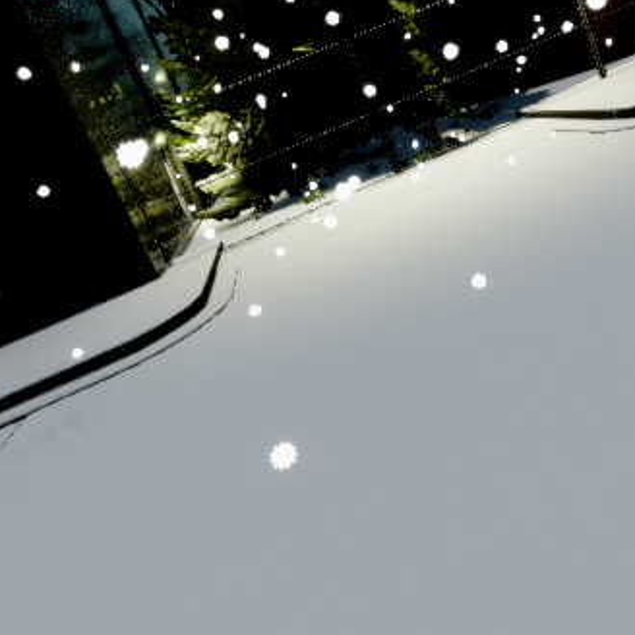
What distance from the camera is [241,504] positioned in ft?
15.0

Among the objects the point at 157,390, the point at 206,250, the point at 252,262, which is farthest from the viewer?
the point at 206,250

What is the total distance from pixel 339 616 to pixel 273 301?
570 centimetres

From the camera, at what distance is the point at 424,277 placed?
22.8 ft

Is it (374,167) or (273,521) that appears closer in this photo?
(273,521)

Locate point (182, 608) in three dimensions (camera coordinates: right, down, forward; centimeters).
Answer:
(-71, 156, 389)

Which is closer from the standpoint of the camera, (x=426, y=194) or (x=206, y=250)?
(x=426, y=194)

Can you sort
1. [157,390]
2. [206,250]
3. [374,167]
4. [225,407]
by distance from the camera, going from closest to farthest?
[225,407]
[157,390]
[206,250]
[374,167]

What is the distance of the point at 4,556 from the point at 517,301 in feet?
15.0

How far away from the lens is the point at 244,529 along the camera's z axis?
428cm

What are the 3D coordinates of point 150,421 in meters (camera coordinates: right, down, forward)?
(-1.63, 0.96, 6.71)

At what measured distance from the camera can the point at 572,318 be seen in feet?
15.4

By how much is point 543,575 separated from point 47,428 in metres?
6.44

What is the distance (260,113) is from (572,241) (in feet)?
38.6

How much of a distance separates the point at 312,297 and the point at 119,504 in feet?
11.6

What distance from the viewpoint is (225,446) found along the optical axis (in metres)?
5.45

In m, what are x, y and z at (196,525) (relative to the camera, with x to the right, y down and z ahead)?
(-0.77, 1.33, 4.57)

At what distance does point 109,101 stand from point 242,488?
43.0 feet

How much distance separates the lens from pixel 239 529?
4.31 metres

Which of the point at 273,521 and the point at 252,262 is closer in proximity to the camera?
the point at 273,521

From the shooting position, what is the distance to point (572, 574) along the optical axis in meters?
2.84

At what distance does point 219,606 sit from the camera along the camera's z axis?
375 centimetres

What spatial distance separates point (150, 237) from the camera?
13.0 metres
